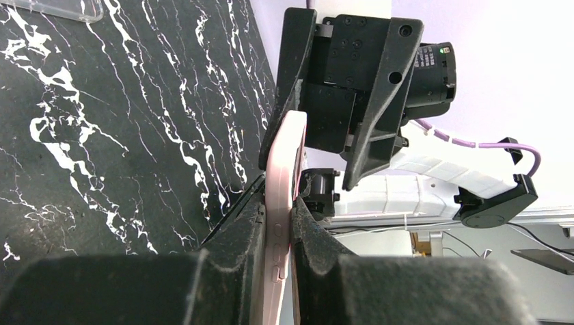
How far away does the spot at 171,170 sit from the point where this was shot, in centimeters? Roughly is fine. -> 37 centimeters
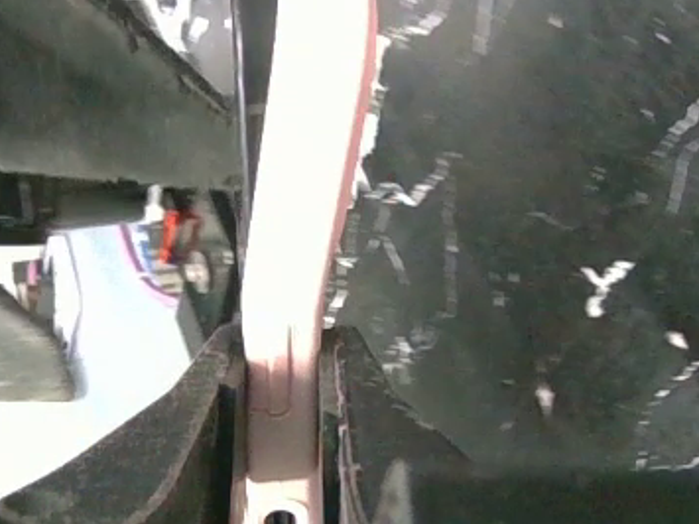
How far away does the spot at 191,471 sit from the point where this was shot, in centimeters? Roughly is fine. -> 8 centimeters
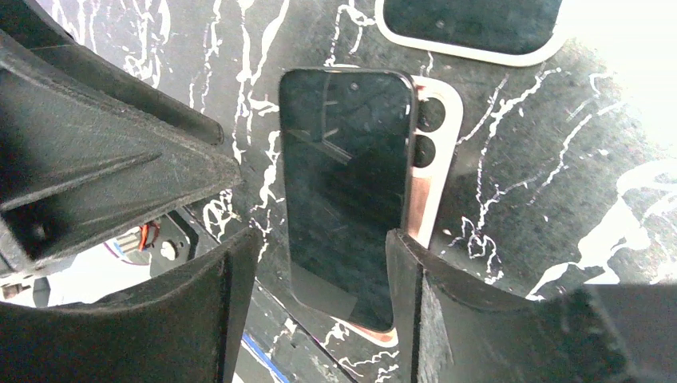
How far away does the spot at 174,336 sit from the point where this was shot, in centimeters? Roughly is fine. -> 7 centimeters
